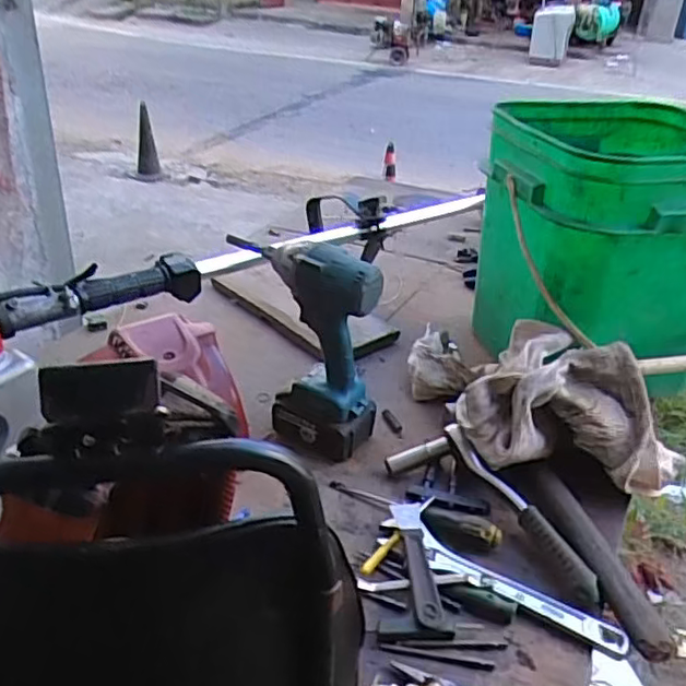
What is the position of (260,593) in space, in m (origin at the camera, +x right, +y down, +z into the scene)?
(-0.044, 0.133, 0.359)

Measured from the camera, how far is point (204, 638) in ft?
1.217

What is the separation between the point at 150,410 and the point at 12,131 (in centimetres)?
129.3

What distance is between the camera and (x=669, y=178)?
0.742m

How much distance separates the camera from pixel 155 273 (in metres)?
0.920

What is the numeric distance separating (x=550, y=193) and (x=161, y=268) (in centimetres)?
51.3

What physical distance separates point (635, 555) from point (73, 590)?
1.643 meters

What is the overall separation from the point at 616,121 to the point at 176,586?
0.930 meters

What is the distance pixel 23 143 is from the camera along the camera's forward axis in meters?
1.371

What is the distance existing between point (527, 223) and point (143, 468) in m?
0.663

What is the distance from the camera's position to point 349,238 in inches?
44.73

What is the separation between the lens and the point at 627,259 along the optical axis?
0.793 meters

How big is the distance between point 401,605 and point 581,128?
2.428 ft

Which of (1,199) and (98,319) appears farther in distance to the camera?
(1,199)

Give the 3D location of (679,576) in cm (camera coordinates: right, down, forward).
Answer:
(84.2, 58.3, 169.5)

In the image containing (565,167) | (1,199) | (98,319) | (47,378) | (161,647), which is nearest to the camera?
(47,378)

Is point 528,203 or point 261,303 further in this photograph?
point 261,303

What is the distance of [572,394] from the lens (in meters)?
0.737

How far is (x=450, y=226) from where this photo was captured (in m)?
1.421

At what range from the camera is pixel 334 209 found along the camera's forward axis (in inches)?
57.07

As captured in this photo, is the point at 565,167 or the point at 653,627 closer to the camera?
the point at 653,627

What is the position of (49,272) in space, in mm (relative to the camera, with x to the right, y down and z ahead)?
(-647, -155, 1497)

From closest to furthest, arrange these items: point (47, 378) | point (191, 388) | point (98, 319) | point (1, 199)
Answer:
point (47, 378), point (191, 388), point (98, 319), point (1, 199)
